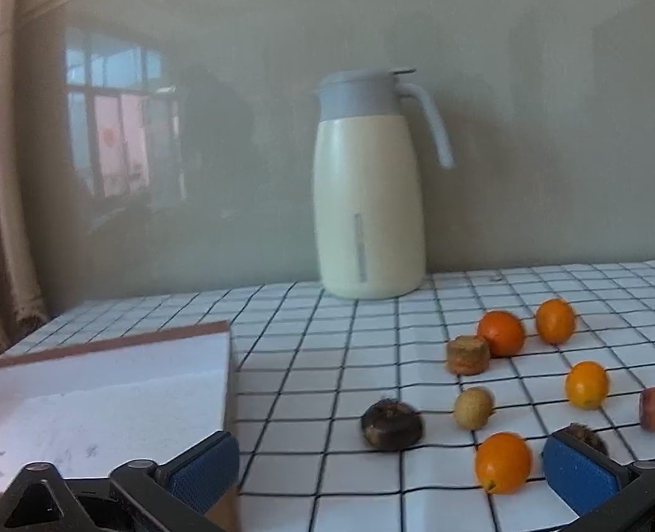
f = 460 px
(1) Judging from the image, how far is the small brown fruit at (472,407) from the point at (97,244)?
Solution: 26.3 inches.
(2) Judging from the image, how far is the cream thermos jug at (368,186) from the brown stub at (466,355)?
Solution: 9.6 inches.
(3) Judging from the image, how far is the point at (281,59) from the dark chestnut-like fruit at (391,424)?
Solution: 21.2 inches.
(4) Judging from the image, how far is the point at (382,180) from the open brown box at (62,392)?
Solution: 15.9 inches.
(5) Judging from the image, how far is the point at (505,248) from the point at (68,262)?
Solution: 28.2 inches.
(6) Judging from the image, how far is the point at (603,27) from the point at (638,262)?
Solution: 14.5 inches.
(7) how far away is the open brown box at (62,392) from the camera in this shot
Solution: 14.9 inches.
